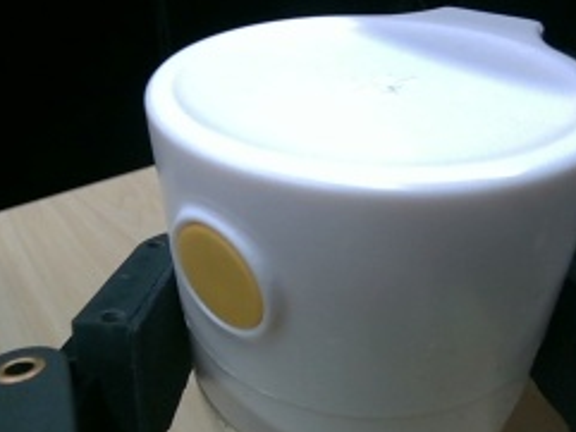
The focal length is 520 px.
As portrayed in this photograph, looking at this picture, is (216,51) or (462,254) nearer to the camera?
(462,254)

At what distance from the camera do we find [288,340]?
0.065 metres

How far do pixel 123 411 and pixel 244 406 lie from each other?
0.017m

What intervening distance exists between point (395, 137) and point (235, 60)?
32 mm

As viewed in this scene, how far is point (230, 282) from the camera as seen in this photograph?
0.064 metres

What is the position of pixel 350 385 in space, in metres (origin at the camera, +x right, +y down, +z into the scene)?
(0.008, 0.022, 0.066)

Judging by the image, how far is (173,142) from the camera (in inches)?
2.42

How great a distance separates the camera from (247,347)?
0.225 feet

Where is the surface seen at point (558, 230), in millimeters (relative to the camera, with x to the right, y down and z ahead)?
(32, 2, 61)

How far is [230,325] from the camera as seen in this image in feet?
0.225

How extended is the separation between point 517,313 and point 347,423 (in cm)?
2.7

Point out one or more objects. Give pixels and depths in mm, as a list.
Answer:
- yellow button [218,273]: 65 mm
- container [374,289]: 58 mm

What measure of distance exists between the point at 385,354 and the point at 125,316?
0.036 meters

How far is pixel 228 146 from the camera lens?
5.8 cm

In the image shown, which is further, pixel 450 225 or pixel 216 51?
pixel 216 51

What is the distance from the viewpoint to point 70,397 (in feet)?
0.203

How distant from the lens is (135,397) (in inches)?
2.83
